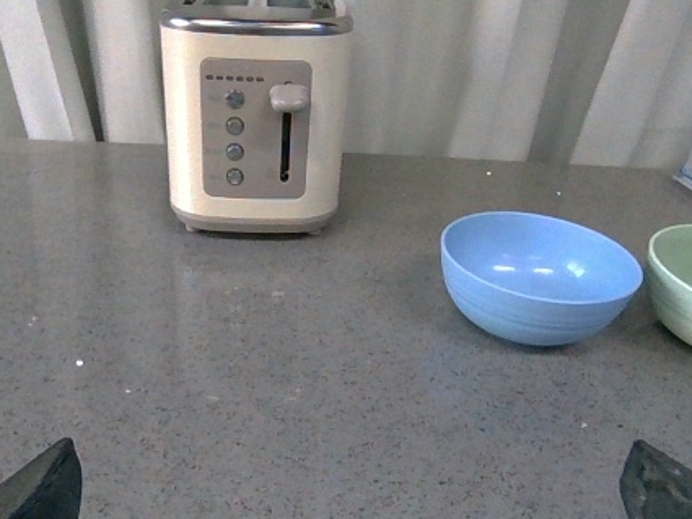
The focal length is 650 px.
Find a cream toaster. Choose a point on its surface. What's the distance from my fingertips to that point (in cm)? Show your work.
Where the fingertips would meet: pixel (341, 463), depth ≈ 10.2 cm
Cream toaster: pixel (254, 52), depth ≈ 48.3 cm
Ahead = object depth − fingertip depth = 48.3 − 10.2 = 38.1 cm
Right of the fingertips ≈ -3.1 cm
Down from the fingertips ≈ -22.6 cm
Distance = √(ahead² + right² + down²) = √(38.1² + (-3.1)² + (-22.6)²) = 44.4 cm
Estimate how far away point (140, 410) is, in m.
0.380
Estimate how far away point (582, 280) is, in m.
0.483
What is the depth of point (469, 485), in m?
0.340
